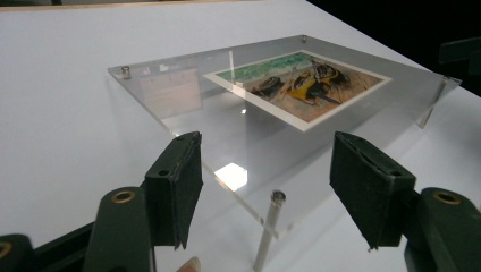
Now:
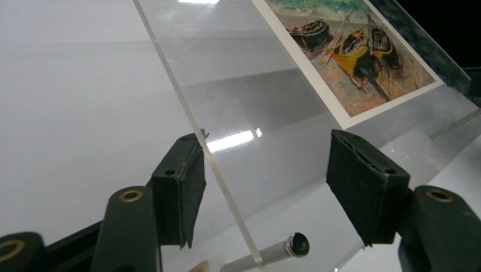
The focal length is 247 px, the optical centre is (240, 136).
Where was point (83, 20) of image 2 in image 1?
[78, 44]
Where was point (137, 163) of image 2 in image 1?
[131, 138]
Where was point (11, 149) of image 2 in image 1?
[41, 136]
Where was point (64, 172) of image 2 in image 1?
[79, 148]
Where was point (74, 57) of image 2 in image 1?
[75, 71]
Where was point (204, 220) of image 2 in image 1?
hidden
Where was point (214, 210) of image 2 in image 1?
hidden
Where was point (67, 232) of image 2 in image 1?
[87, 183]
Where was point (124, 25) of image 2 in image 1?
[110, 43]
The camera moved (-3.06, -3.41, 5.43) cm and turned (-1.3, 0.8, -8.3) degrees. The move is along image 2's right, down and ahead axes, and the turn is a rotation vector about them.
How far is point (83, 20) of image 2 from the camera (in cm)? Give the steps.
Match in image 1: (78, 44)
Lens distortion: small
With the camera's turn undone = (78, 44) rotated by (1.3, -0.8, 8.3) degrees = (87, 14)
Shift in y = 14 − 20 = -6 px, too small to triangulate
Depth by eye ≈ 22.6 cm
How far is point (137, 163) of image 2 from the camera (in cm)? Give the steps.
Match in image 1: (131, 138)
Lens distortion: small
With the camera's turn undone = (131, 138) rotated by (1.3, -0.8, 8.3) degrees = (128, 116)
Shift in y = 116 − 163 = -47 px
Pixels from centre = 116 − 136 = -20 px
Depth = (focal length × move down − pixels from centre × move ahead) ÷ shift = (247 × (-3.41) − (-20) × 5.43) ÷ (-47) = (-842.27 − (-108.6)) ÷ (-47) = -733.67 ÷ (-47) = 15.6 cm
